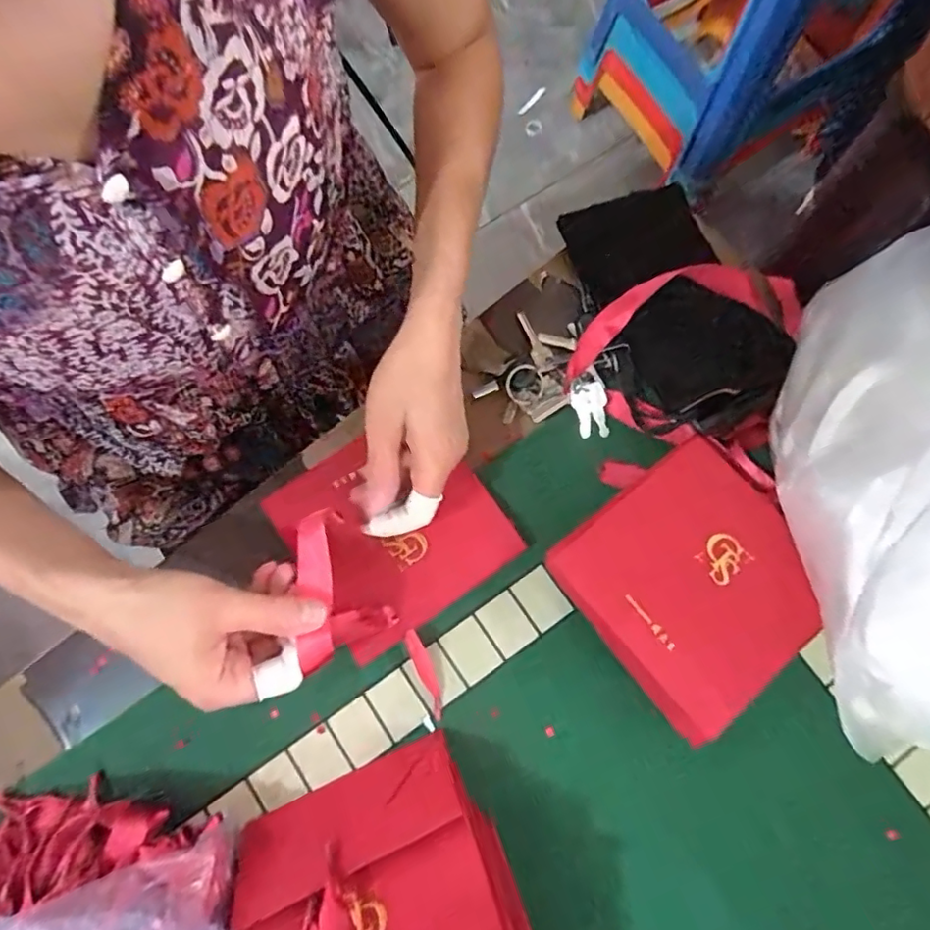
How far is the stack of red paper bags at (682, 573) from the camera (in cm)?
39.0
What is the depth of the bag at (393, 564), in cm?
40.2
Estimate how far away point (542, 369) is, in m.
0.424
